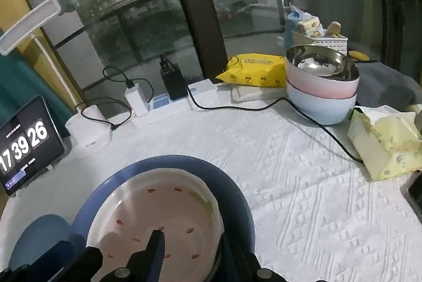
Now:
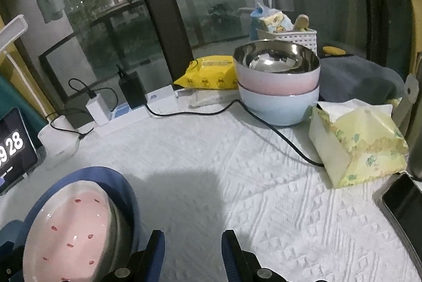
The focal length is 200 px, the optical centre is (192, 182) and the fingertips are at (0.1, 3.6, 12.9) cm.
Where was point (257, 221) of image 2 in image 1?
[316, 209]
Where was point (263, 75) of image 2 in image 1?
[314, 78]
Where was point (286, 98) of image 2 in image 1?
[332, 101]
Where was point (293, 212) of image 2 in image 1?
[343, 201]
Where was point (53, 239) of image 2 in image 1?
[119, 234]
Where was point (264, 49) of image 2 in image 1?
[310, 53]
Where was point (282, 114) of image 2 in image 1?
[327, 115]
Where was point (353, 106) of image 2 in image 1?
[386, 112]
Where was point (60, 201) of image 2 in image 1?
[128, 192]
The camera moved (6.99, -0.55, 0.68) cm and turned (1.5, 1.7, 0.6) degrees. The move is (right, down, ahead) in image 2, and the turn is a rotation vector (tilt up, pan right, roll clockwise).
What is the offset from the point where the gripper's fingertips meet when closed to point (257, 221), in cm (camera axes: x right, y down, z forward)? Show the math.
Same point in image 1: (316, 209)
Lens distortion: too large to triangulate
Depth ≈ 18.9 cm
Right of the camera ≈ 6.4 cm
Down from the camera ≈ 3.9 cm
Offset = (right, down, depth) − fingertips = (6.4, 3.9, 18.9) − (0.1, 3.6, 12.9) = (6.3, 0.3, 6.0) cm
Between the fingers? no
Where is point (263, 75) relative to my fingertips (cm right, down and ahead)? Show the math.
Same point in image 1: (314, 78)
Lens distortion: too large to triangulate
Depth ≈ 18.8 cm
Right of the camera ≈ 7.8 cm
Down from the camera ≈ -11.8 cm
Offset = (right, down, depth) − fingertips = (7.8, -11.8, 18.8) − (0.1, 3.6, 12.9) = (7.7, -15.4, 5.9) cm
Between the fingers? no
